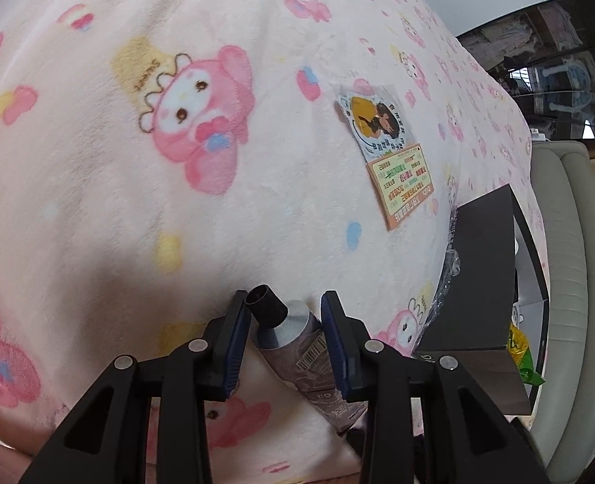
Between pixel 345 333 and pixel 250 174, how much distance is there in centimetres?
8.8

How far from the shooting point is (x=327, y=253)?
151 millimetres

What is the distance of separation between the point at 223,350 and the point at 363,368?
0.047m

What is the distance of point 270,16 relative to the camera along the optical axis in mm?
140

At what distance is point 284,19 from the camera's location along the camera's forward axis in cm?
14.9

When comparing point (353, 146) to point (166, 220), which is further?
point (353, 146)

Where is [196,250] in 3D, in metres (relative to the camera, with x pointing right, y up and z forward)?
(-0.045, -0.004, 0.106)

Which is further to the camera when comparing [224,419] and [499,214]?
[499,214]

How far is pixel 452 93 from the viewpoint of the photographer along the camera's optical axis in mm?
405

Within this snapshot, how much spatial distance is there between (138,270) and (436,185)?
0.290m

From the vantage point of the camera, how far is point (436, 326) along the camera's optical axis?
22.6 cm

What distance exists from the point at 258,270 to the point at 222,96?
0.095m

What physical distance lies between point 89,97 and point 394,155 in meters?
0.222

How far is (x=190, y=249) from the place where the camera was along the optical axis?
0.343ft

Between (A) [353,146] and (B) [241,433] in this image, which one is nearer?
(B) [241,433]

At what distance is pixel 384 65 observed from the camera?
22.9 centimetres

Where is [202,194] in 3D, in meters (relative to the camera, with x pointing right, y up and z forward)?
(-0.043, 0.022, 0.110)

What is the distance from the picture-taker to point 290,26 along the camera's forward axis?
6.00 inches

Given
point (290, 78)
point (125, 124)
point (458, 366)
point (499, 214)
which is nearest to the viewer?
point (458, 366)

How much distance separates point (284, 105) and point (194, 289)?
11.8 centimetres

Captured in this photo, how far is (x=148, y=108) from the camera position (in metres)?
0.094

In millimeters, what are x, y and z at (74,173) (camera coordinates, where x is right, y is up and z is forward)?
(-89, 27, 70)

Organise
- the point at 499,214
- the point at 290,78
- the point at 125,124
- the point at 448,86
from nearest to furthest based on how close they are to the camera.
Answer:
1. the point at 125,124
2. the point at 290,78
3. the point at 499,214
4. the point at 448,86
